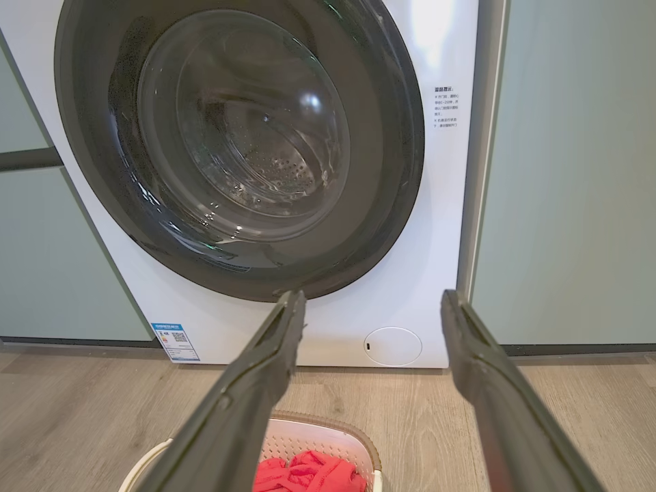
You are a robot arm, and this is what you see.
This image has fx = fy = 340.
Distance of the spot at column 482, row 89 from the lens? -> 40.7 centimeters
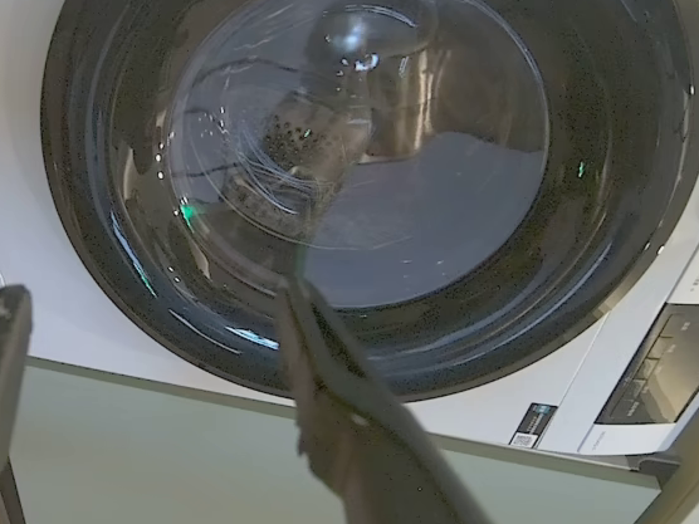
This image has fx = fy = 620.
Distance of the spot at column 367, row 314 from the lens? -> 59.2 centimeters
